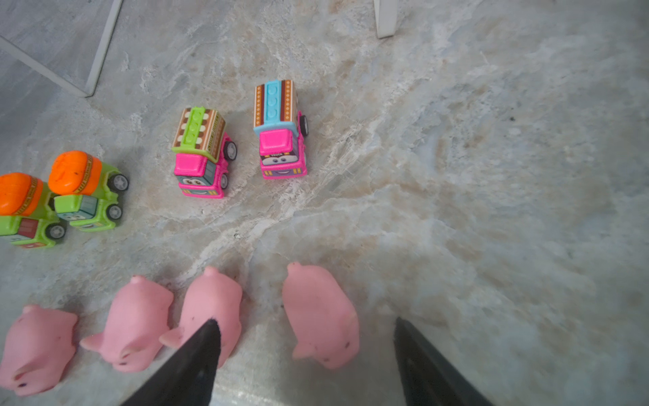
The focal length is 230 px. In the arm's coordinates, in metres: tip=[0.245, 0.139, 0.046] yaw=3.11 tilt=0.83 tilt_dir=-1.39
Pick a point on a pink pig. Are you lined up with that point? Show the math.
Pink pig: at (127, 344)
Going straight down, the gripper lands at: (309, 328)
Error right in the image ≈ -0.101 m
Error up in the image ≈ -0.010 m
Image right, in the arm's axes = (cos(yaw), sin(yaw)) = (cos(3.11), sin(3.11)) = (-1.000, 0.032)
Image up, in the arm's axes = (-sin(yaw), cos(yaw)) = (-0.032, -1.000)
Move = error right × image right + error up × image up = -0.101 × (-1.000, 0.032) + (-0.010) × (-0.032, -1.000) = (0.101, 0.007) m
Goal = tip + move = (0.245, 0.139) + (0.101, 0.007) = (0.346, 0.146) m
Length of the move = √(0.101² + 0.007²) = 0.101 m
Lined up (within 0.02 m)? 0.101 ≥ 0.02, so no
